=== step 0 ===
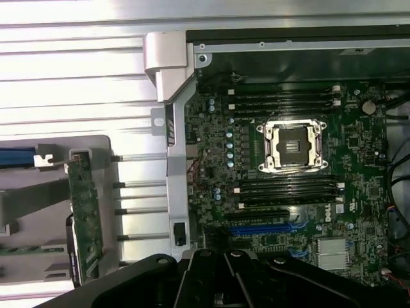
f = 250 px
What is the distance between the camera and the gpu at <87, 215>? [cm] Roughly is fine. Maybe 32 cm.
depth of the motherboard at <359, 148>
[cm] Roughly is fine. Roughly 36 cm.
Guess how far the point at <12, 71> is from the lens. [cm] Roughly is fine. That's 36 cm.
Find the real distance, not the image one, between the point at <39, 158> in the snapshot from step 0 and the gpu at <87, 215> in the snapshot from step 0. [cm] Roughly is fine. Estimated: 10 cm.
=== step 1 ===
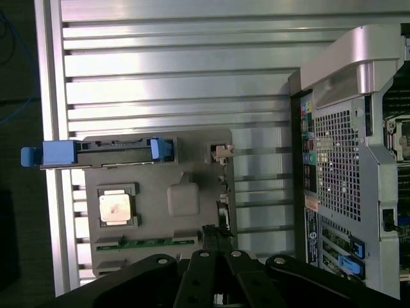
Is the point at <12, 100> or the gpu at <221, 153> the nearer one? Going with the gpu at <221, 153>.
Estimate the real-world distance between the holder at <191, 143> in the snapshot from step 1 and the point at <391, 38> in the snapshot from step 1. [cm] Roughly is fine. It's about 25 cm.
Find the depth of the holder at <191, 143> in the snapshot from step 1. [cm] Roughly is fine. Close to 37 cm.
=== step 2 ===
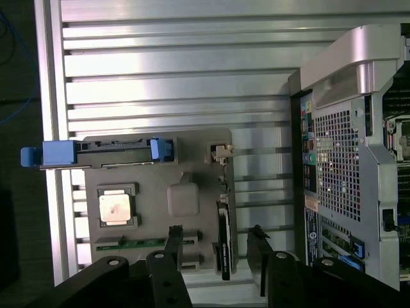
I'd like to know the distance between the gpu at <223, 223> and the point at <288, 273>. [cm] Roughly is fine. Roughly 22 cm in a straight line.
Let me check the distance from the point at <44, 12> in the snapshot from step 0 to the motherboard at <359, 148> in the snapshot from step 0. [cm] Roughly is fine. approx 50 cm
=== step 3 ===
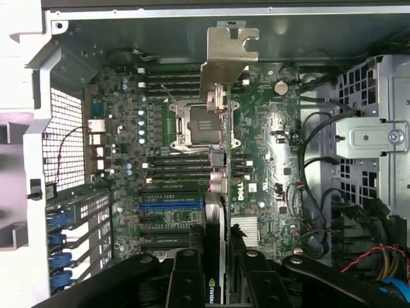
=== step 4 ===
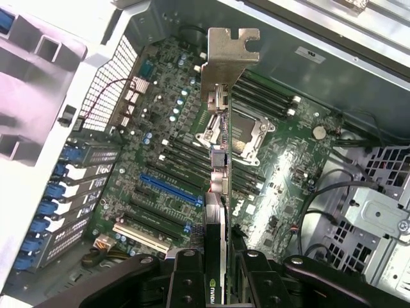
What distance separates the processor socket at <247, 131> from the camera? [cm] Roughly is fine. 37 cm from the camera.
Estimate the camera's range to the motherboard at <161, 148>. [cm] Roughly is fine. I'd say 37 cm.
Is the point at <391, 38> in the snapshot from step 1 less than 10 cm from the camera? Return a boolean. false
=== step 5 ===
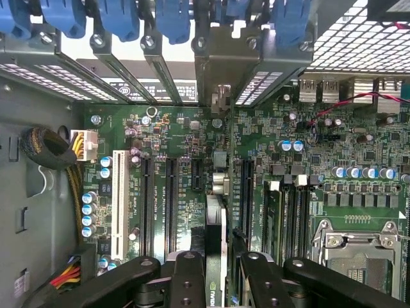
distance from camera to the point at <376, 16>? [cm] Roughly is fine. The camera is 8 cm from the point at <376, 16>.
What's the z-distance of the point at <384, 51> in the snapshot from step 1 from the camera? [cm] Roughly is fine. Somewhere near 21 cm.
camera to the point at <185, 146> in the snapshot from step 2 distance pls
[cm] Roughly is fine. Roughly 37 cm from the viewpoint.
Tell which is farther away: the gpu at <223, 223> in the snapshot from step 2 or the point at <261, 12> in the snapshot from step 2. It would be the point at <261, 12> in the snapshot from step 2.
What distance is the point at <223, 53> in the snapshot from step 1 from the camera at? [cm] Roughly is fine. It's about 37 cm away.
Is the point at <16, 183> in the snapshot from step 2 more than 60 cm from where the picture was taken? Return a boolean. true
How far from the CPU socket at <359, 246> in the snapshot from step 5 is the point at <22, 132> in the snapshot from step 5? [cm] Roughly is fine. Somewhere around 26 cm.
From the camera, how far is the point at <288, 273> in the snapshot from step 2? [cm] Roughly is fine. That's 9 cm.
